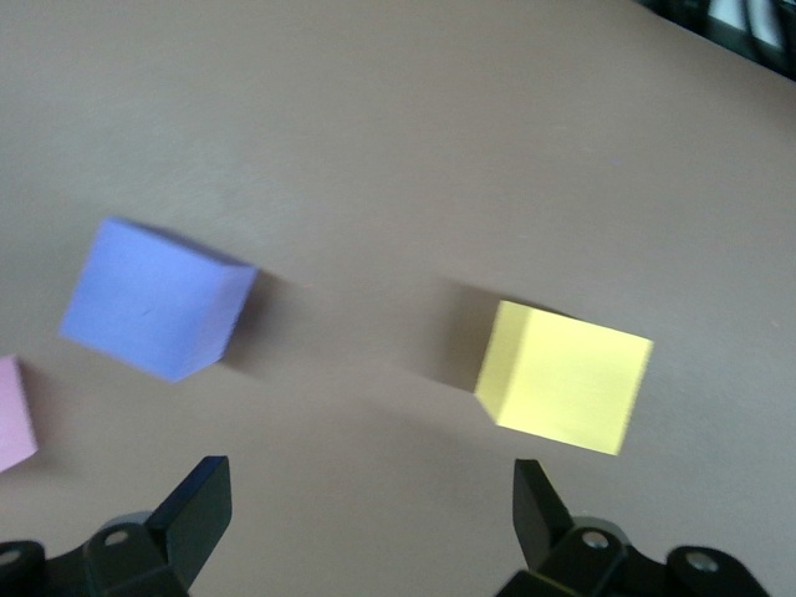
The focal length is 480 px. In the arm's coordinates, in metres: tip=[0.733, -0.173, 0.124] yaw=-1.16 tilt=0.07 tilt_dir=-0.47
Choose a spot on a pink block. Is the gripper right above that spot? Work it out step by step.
Pink block: pixel (18, 440)
Spot straight below the gripper: (373, 398)
Gap right in the picture ≈ -0.203 m
Gap up in the picture ≈ -0.016 m
Picture right, in the arm's axes = (cos(yaw), sin(yaw)) = (cos(-1.16), sin(-1.16)) = (0.399, -0.917)
Picture up, in the arm's axes = (-sin(yaw), cos(yaw)) = (0.917, 0.399)
Move = gap right × picture right + gap up × picture up = -0.203 × (0.399, -0.917) + (-0.016) × (0.917, 0.399) = (-0.096, 0.180) m
Goal = tip + move = (0.733, -0.173) + (-0.096, 0.180) = (0.637, 0.007) m
Distance to move = √((-0.096)² + 0.180²) = 0.204 m
Lined up (within 0.02 m)? 0.204 ≥ 0.02, so no
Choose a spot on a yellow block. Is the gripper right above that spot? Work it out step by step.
Yellow block: pixel (560, 378)
Spot straight below the gripper: (373, 398)
Gap right in the picture ≈ 0.091 m
Gap up in the picture ≈ 0.021 m
Picture right, in the arm's axes = (cos(yaw), sin(yaw)) = (cos(-1.16), sin(-1.16)) = (0.399, -0.917)
Picture up, in the arm's axes = (-sin(yaw), cos(yaw)) = (0.917, 0.399)
Move = gap right × picture right + gap up × picture up = 0.091 × (0.399, -0.917) + 0.021 × (0.917, 0.399) = (0.056, -0.075) m
Goal = tip + move = (0.733, -0.173) + (0.056, -0.075) = (0.789, -0.248) m
Distance to move = √(0.056² + (-0.075)²) = 0.094 m
Lined up (within 0.02 m)? 0.094 ≥ 0.02, so no
